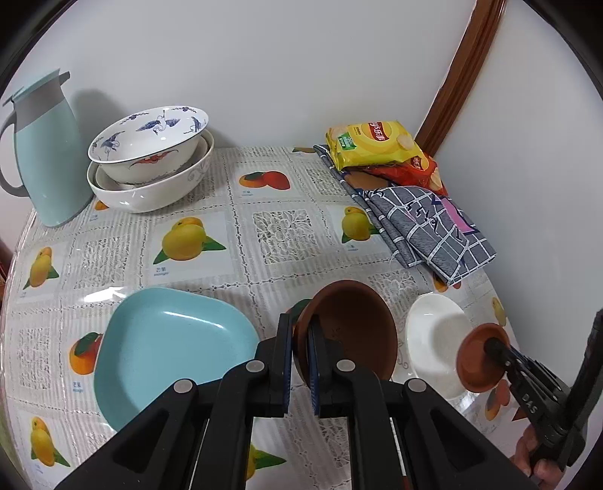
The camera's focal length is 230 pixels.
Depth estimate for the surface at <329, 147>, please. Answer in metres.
0.419 m

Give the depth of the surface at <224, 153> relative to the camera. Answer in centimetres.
38.7 cm

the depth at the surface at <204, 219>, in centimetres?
28.0 cm

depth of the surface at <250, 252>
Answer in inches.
10.7 in

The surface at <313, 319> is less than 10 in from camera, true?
yes

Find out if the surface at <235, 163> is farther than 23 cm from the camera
yes

